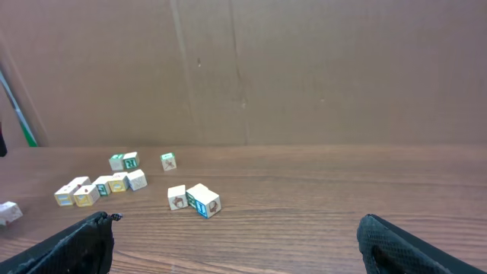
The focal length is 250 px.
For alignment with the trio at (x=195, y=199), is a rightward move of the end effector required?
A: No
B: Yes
A
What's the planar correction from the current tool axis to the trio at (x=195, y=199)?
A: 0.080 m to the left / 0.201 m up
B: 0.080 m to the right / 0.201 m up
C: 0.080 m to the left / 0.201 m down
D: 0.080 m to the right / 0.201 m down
C
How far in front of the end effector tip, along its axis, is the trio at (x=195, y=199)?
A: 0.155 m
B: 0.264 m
B
